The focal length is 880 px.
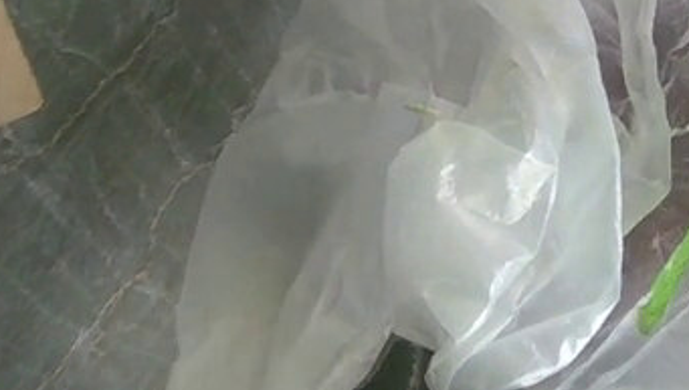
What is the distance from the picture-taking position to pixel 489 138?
0.132 metres

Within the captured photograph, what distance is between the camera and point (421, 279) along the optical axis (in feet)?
0.403

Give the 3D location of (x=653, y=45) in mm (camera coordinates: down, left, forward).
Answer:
(-30, -63, 172)

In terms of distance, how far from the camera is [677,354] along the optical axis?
155mm

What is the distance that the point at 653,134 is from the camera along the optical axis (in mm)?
165

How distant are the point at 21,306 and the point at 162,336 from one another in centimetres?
3.6

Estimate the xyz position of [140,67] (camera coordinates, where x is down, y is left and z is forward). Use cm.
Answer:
(-2.8, 4.5, 20.3)

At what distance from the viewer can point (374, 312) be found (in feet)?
0.430

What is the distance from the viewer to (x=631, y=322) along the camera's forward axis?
15.6cm

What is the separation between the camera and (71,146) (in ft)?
0.614

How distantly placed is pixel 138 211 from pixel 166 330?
28 mm

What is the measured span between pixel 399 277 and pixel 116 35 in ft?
0.340

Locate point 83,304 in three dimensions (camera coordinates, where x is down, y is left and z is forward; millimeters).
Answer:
(23, 53, 187)

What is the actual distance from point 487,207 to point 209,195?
0.101 m

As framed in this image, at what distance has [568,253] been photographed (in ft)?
0.429

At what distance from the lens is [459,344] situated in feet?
0.379

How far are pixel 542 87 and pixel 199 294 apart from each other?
0.098 meters
